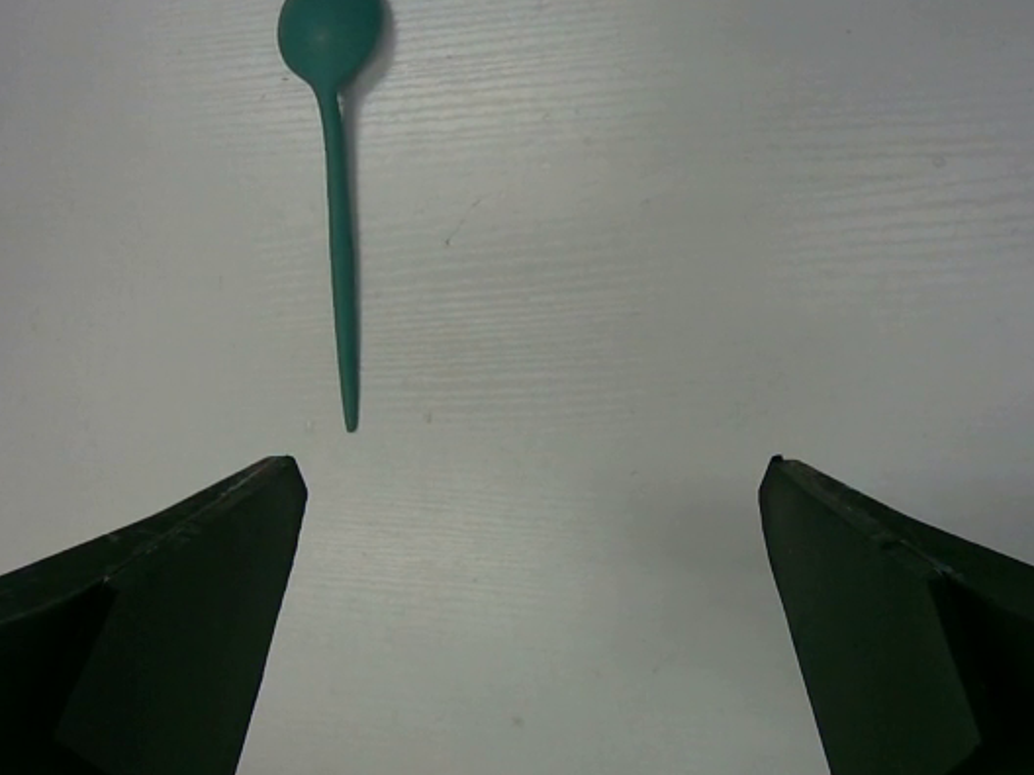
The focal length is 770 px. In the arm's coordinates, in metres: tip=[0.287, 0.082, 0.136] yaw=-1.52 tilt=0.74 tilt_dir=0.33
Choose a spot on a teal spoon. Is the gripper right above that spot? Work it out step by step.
Teal spoon: pixel (333, 12)
Spot straight below the gripper: (625, 368)
Error right in the image: about -0.105 m
Error up in the image: about 0.128 m
Image right, in the arm's axes = (cos(yaw), sin(yaw)) = (cos(-1.52), sin(-1.52)) = (0.051, -0.999)
Image up, in the arm's axes = (-sin(yaw), cos(yaw)) = (0.999, 0.051)
Move = error right * image right + error up * image up = -0.105 * (0.051, -0.999) + 0.128 * (0.999, 0.051) = (0.123, 0.111) m
Goal = tip + move = (0.287, 0.082) + (0.123, 0.111) = (0.410, 0.193) m
Distance to move = sqrt(0.123^2 + 0.111^2) = 0.166 m
Lined up (within 0.02 m)? 0.166 >= 0.02, so no
